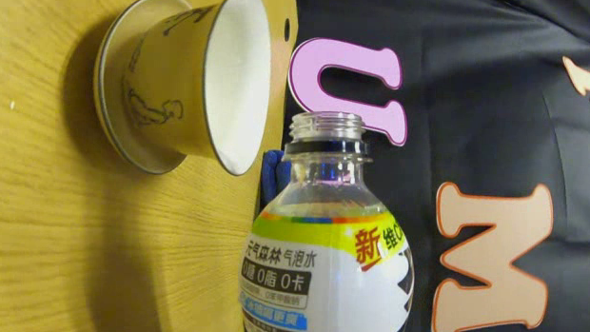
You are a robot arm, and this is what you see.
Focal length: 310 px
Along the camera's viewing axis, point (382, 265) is 78 mm out.
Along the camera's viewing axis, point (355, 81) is 716 mm out.
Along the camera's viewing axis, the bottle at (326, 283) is 73 mm out.
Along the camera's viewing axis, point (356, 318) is 71 mm out.
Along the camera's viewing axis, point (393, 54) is 756 mm out.
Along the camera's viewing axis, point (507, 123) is 650 mm out.
